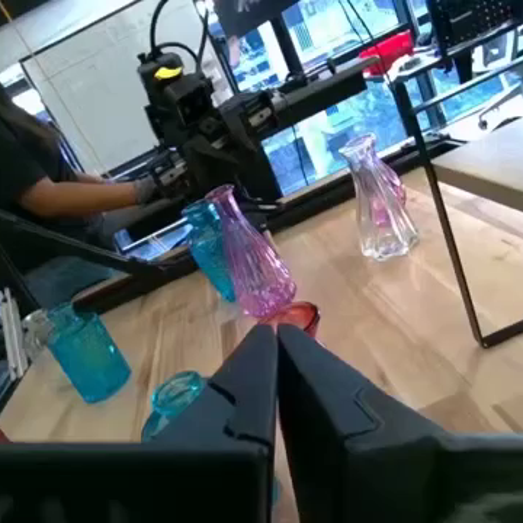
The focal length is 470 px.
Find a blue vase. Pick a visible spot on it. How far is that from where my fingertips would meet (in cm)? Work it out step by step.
Where the fingertips would meet: at (279, 343), depth ≈ 10.9 cm
Blue vase: at (204, 240), depth ≈ 56.3 cm
Ahead = object depth − fingertip depth = 56.3 − 10.9 = 45.4 cm
Right of the fingertips ≈ -4.5 cm
Down from the fingertips ≈ -4.5 cm
Distance = √(ahead² + right² + down²) = √(45.4² + (-4.5)² + (-4.5)²) = 45.8 cm
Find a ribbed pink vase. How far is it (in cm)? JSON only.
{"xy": [266, 288], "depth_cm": 53.3}
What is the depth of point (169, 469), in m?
0.035
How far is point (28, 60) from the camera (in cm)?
313.8
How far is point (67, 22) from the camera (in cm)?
325.8
